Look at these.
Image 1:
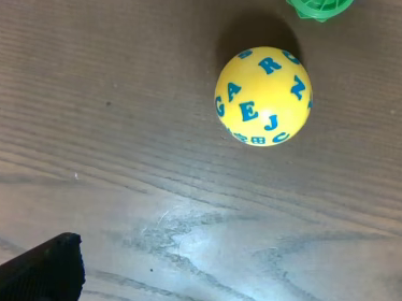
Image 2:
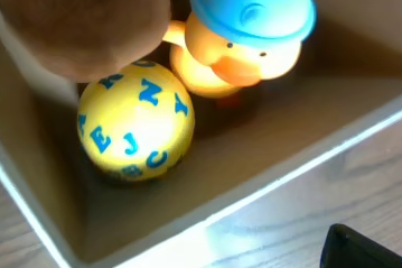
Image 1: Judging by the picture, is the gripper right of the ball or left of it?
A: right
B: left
B
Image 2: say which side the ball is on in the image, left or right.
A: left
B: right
A
